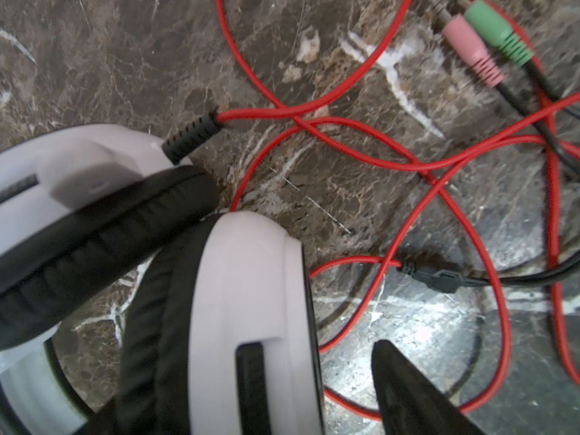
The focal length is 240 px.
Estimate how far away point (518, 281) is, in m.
0.12
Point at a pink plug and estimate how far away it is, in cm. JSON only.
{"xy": [459, 33], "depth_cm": 11.3}
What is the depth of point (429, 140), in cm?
12.5
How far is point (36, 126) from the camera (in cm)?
17.8
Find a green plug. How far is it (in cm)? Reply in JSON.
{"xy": [488, 23], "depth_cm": 10.9}
